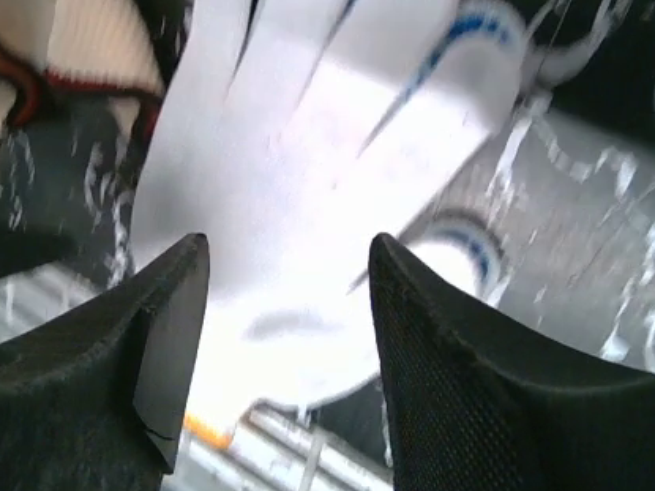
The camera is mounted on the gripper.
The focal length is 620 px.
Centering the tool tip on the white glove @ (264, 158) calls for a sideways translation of one centimetre left.
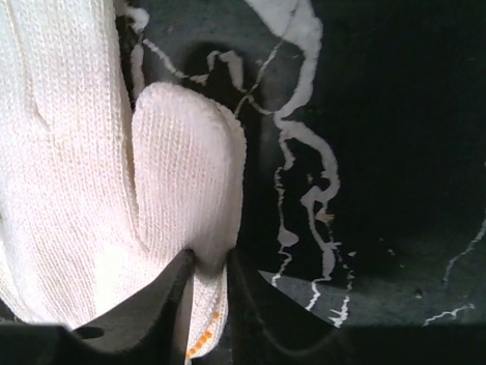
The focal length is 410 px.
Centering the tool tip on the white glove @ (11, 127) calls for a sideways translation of seven centimetres left.
